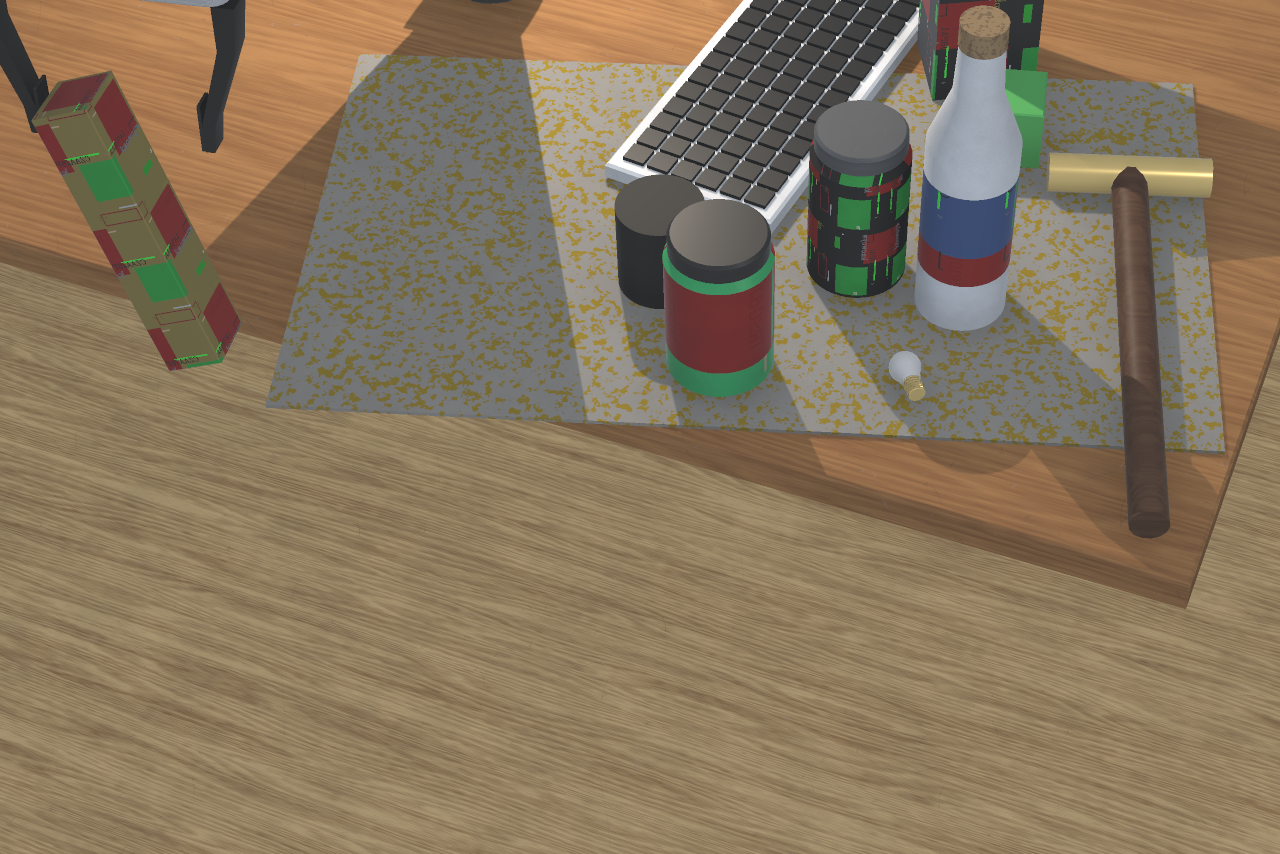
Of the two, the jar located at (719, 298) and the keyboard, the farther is the keyboard.
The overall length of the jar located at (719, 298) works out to 0.4 feet.
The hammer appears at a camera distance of 5.2 feet.
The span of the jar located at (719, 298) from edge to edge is 0.2 feet.
